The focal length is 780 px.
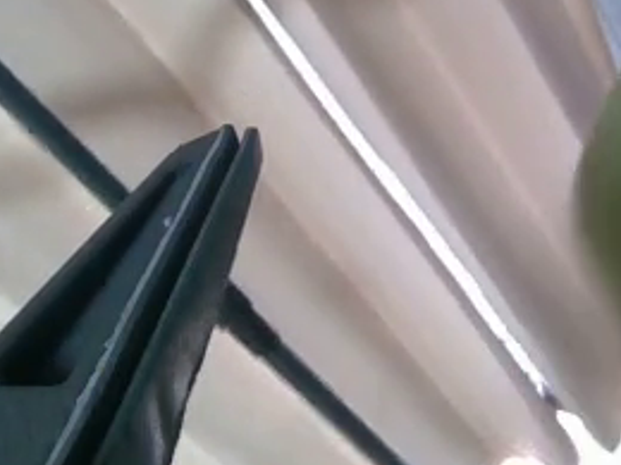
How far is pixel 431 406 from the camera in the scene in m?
1.200

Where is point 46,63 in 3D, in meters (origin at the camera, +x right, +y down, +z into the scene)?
(-0.222, -0.149, 0.734)

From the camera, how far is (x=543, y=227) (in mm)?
1000

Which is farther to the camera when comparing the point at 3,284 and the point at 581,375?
the point at 581,375

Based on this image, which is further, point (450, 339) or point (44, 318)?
point (450, 339)

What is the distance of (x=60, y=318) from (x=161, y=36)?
2.211ft

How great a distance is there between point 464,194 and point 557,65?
0.622 ft

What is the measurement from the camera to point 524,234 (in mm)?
984

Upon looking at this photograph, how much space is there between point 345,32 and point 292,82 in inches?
2.80

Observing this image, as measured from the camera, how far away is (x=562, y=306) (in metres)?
1.075

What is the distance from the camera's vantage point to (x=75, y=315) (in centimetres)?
12.7

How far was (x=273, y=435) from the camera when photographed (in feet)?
3.780

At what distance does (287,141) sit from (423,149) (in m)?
0.145

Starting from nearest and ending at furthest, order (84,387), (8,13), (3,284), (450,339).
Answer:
(84,387) < (8,13) < (3,284) < (450,339)

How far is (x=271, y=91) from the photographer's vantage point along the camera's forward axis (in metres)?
0.788

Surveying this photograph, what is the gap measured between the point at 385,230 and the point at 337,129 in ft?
0.522

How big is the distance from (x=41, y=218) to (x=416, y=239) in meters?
0.395

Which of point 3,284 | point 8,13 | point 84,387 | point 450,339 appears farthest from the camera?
point 450,339

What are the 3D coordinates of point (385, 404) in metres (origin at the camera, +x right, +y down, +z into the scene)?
(0.113, 0.243, 1.125)

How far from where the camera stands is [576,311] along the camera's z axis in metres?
1.093

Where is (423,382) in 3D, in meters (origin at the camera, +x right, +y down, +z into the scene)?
(0.176, 0.225, 1.175)

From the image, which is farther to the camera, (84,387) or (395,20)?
(395,20)

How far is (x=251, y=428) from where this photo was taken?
1.131 metres
